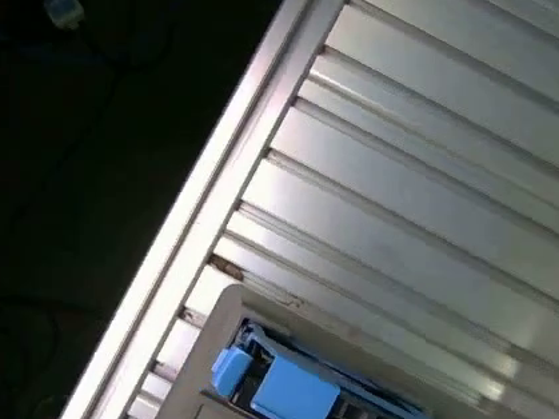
- 100 inches: is pixel (x=211, y=32) farther than that from the camera?
1. No
2. Yes
- 1.
- Compare the depth of pixel (x=395, y=88) and pixel (x=66, y=260). Which is farther?
1. pixel (x=66, y=260)
2. pixel (x=395, y=88)
- 1.
- How far does pixel (x=528, y=79) sit from pixel (x=395, y=88)?
1. 3.6 inches
2. 6.7 inches
- 1.
- Which is nearer to the camera, would you say: pixel (x=70, y=372) or pixel (x=234, y=126)?
1. pixel (x=234, y=126)
2. pixel (x=70, y=372)
- 1.
- What distance is there between pixel (x=183, y=139) and pixel (x=66, y=260)?
1. 3.2 inches
2. 14.8 inches
3. 6.9 inches
4. 1.5 inches
- 2.
- which of pixel (x=183, y=139) and pixel (x=528, y=79) does the camera see from farther away
1. pixel (x=528, y=79)
2. pixel (x=183, y=139)
- 2.
